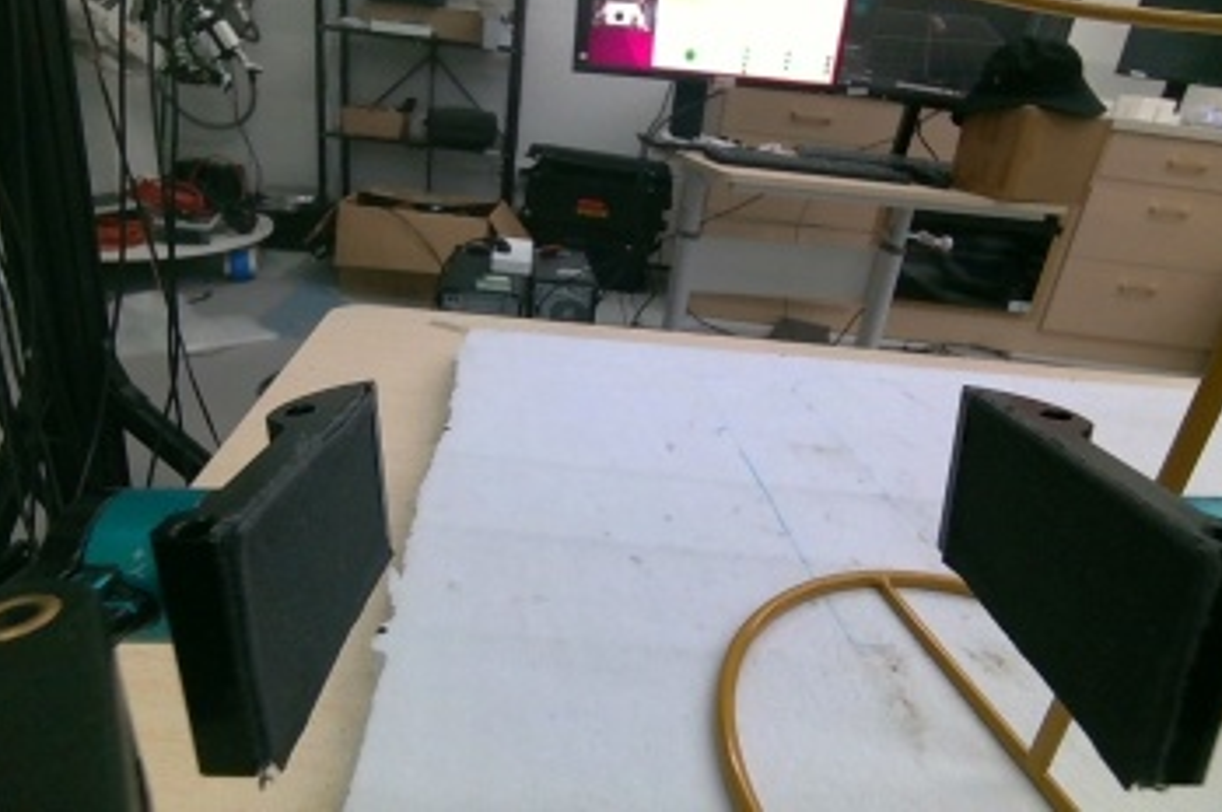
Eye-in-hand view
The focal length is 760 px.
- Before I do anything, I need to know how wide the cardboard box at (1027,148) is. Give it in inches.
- Roughly 6.6 in.
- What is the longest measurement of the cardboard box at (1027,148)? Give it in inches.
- I'd put the cardboard box at (1027,148) at 11.2 in.
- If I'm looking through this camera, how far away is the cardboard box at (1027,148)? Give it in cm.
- I'd estimate 153.7 cm.
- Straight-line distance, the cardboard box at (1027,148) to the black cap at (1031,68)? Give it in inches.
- Close to 6.7 in.
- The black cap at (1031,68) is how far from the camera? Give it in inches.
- 61.0 in from the camera.
